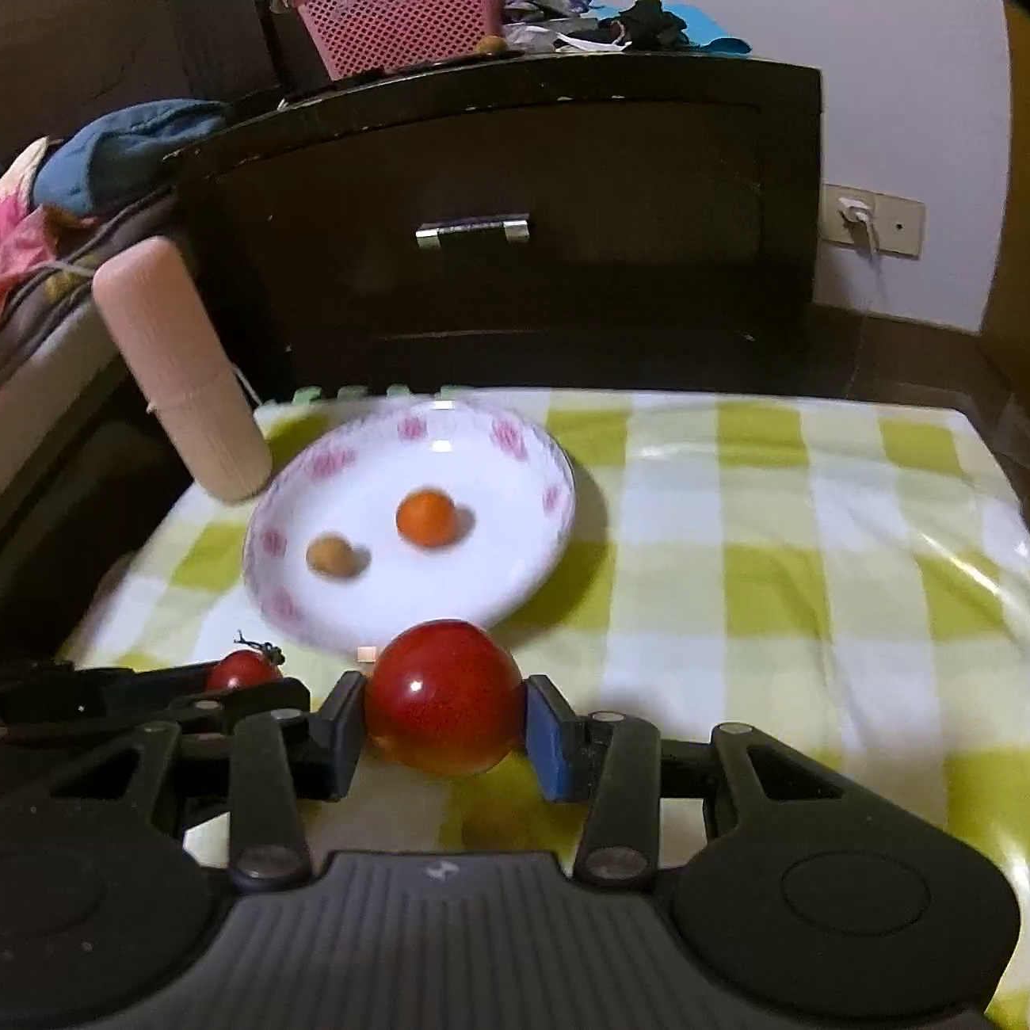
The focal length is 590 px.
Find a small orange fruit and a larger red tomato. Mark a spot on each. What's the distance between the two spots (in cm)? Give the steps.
Small orange fruit: pixel (425, 516), depth ≈ 31.2 cm
Larger red tomato: pixel (446, 692), depth ≈ 12.8 cm
Gap in the image plane ≈ 5.0 cm
Depth gap = 31.2 − 12.8 = 18.4 cm
Straight-line distance = √(gap in the image plane² + depth gap²) = √(5.0² + 18.4²) = 19.1 cm
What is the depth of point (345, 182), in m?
0.408
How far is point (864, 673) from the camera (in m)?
0.217
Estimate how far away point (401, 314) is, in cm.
50.0
